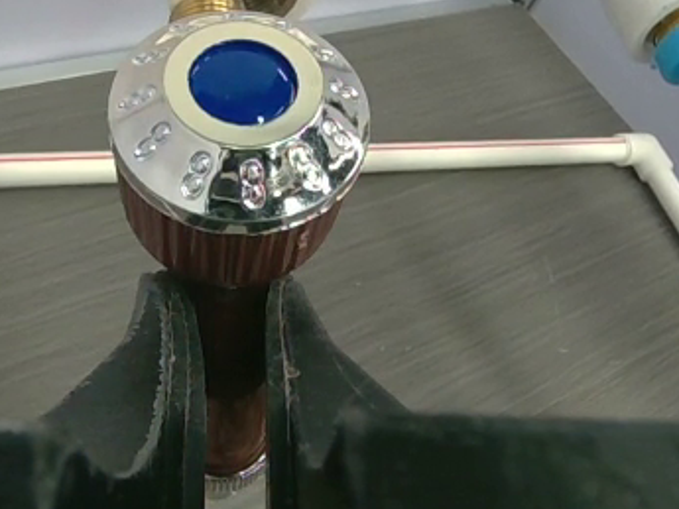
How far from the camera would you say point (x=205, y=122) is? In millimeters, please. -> Roughly 103 mm.
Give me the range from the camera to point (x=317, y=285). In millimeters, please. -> Roughly 615 mm.
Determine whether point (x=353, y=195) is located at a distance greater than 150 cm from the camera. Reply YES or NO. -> NO.
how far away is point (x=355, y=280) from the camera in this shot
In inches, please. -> Roughly 24.9 in.
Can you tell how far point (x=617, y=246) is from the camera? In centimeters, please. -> Roughly 76.3 cm.
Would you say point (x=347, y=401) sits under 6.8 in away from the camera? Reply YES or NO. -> YES.
